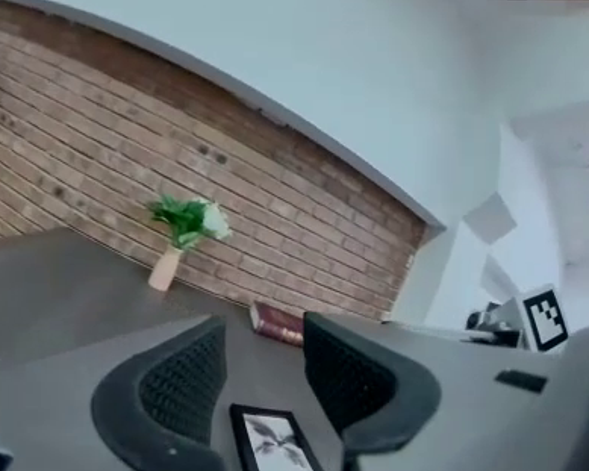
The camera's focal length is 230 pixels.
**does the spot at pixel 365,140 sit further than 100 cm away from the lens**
No

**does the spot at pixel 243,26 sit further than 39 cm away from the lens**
Yes

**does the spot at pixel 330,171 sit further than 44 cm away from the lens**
Yes

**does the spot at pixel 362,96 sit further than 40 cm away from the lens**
Yes

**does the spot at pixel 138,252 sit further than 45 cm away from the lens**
Yes

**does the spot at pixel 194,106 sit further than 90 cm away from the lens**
No

